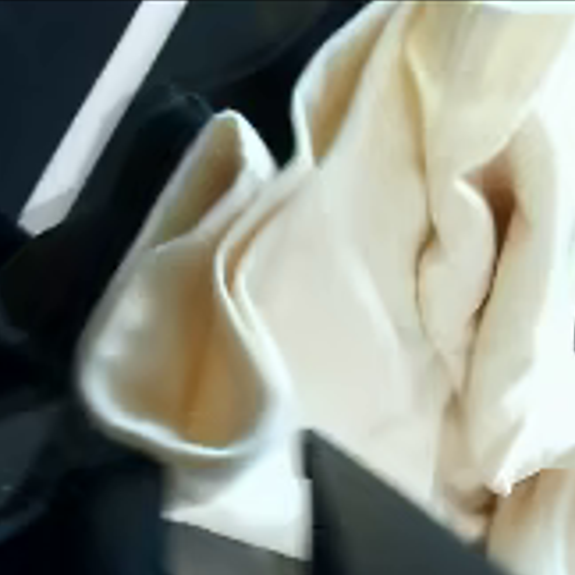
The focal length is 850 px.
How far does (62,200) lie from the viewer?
14.3 cm

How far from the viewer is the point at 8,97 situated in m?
0.126

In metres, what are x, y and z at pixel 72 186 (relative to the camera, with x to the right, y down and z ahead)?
(-0.037, -0.017, 0.144)

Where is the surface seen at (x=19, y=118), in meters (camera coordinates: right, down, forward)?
(-0.041, -0.026, 0.129)

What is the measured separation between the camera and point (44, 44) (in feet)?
0.418

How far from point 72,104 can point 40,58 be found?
0.011 m

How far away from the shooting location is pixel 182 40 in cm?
15.2

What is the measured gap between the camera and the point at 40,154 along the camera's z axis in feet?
0.445

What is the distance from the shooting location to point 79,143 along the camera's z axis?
0.142m

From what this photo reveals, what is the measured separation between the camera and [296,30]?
17.6cm

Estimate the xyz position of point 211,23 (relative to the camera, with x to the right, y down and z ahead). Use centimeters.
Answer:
(-1.4, -4.8, 15.6)

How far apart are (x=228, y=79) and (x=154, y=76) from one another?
2.1cm

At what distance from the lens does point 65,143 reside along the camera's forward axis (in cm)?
13.9

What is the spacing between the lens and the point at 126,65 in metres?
0.143
